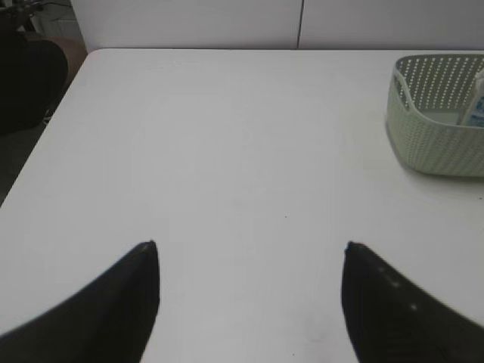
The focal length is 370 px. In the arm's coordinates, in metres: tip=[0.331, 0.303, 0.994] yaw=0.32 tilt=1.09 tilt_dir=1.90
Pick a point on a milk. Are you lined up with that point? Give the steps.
Milk: at (478, 106)
Going straight down, the gripper lands: below the image
Gap right in the image ≈ 0.270 m
Gap up in the image ≈ 0.298 m
Image right, in the arm's axes = (cos(yaw), sin(yaw)) = (cos(0.32), sin(0.32)) = (0.949, 0.315)
Image up, in the arm's axes = (-sin(yaw), cos(yaw)) = (-0.315, 0.949)
Move = gap right * image right + gap up * image up = 0.270 * (0.949, 0.315) + 0.298 * (-0.315, 0.949) = (0.162, 0.368) m
New position = tip + move = (0.331, 0.303) + (0.162, 0.368) = (0.493, 0.671) m
Length of the move = sqrt(0.162^2 + 0.368^2) = 0.402 m
Lined up (within 0.02 m)? 0.402 >= 0.02, so no
